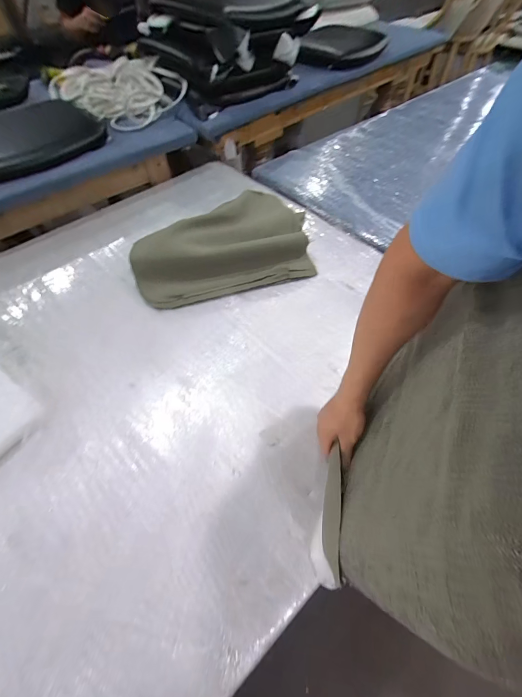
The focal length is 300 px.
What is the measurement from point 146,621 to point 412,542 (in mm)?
426

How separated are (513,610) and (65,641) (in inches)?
22.58

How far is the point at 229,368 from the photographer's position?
2.204 feet

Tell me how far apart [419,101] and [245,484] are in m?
1.862

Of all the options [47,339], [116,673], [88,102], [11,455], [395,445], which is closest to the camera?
[395,445]

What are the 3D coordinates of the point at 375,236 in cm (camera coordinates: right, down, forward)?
(35.0, -34.4, 90.9)

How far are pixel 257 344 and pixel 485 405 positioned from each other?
0.503 m

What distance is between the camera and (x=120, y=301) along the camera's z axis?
78.2 cm

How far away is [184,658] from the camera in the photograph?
1.376ft

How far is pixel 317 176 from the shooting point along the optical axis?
3.559 feet

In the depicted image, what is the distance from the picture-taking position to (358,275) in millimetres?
814

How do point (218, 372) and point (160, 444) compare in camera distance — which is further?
point (218, 372)

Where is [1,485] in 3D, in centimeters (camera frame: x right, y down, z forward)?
(-46.9, 24.7, 53.6)

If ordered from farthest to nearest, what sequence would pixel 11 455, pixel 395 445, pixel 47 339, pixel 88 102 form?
1. pixel 88 102
2. pixel 47 339
3. pixel 11 455
4. pixel 395 445

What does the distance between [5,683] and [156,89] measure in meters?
1.643

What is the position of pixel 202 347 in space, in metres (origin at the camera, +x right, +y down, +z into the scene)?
(-0.139, -0.003, 0.701)

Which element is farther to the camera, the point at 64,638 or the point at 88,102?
the point at 88,102

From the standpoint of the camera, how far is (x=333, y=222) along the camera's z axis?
0.949 meters

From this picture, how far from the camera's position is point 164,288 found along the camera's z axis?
2.536 feet

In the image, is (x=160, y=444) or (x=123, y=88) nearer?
(x=160, y=444)

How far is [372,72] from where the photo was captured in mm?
1443

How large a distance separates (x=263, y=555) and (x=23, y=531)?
0.405 m

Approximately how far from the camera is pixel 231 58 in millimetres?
1014
